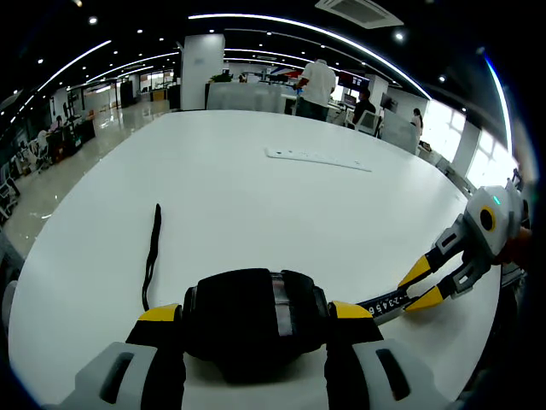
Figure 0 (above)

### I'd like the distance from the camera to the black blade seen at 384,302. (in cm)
Somewhere near 14.2 centimetres.

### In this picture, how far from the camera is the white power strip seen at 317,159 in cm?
It's roughly 41.1 centimetres from the lens.

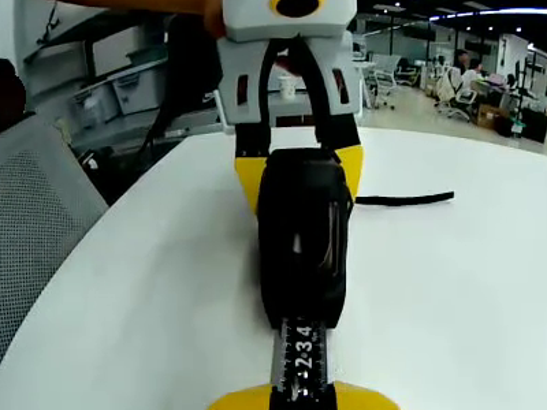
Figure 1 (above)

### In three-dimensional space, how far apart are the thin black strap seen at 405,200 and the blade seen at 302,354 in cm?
Approximately 19.8 centimetres.

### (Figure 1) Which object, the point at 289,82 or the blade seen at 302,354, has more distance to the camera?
I think the point at 289,82.

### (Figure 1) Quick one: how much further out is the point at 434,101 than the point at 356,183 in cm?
Around 427.0 centimetres deeper.

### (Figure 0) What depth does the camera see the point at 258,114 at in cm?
73.6 centimetres or so.

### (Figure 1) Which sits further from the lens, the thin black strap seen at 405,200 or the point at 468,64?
I think the point at 468,64.

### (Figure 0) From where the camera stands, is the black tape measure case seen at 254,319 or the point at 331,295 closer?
The black tape measure case seen at 254,319 is closer.

